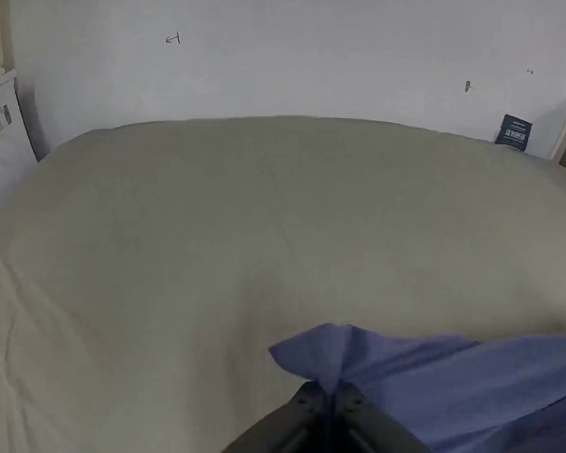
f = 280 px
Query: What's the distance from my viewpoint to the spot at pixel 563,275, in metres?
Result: 0.324
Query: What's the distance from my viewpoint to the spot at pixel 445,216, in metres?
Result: 0.436
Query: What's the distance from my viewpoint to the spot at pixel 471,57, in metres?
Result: 0.716
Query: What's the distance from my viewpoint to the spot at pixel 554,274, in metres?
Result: 0.328
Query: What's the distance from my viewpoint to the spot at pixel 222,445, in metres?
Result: 0.191
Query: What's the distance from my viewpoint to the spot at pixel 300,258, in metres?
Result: 0.358
